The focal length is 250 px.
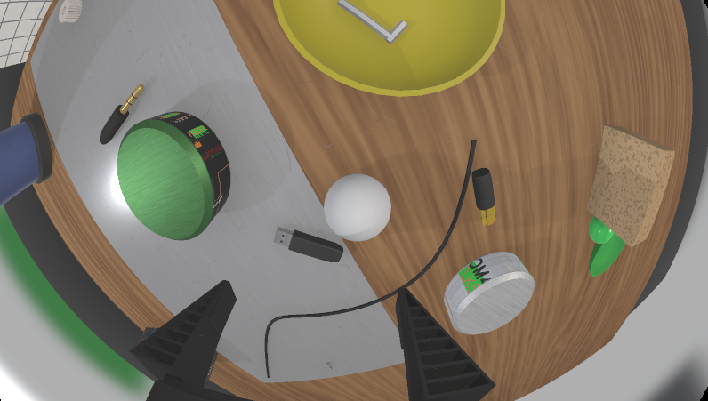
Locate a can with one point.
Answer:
(173, 174)

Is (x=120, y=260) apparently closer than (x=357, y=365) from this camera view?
Yes

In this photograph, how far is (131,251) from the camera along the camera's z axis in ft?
0.63

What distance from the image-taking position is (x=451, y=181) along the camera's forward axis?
165mm

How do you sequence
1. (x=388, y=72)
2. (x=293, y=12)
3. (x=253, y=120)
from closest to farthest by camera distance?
(x=293, y=12) → (x=388, y=72) → (x=253, y=120)

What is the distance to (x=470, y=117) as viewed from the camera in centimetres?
14.4

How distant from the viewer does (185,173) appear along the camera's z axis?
0.391 ft

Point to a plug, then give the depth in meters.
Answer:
[484, 196], 0.157 meters

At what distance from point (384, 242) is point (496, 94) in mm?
132

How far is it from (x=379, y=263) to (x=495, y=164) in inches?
4.62

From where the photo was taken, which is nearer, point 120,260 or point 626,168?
point 626,168

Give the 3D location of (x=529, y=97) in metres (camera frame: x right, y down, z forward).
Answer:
(0.123, -0.071, 0.136)

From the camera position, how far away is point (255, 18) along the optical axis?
0.11 meters

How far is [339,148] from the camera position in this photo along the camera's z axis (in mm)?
153

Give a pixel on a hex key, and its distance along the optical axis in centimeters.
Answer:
(373,22), 11.1 centimeters

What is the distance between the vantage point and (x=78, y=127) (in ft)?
0.41

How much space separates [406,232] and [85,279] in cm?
281.3

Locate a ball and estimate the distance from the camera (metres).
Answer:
(357,207), 0.129 metres

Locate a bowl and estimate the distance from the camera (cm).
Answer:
(419, 53), 12.0 cm

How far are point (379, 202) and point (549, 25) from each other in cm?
17.9

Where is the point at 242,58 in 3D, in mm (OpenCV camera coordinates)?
(-67, -85, 123)

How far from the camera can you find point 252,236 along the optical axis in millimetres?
182

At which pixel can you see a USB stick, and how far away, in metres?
(309, 244), 0.175 metres
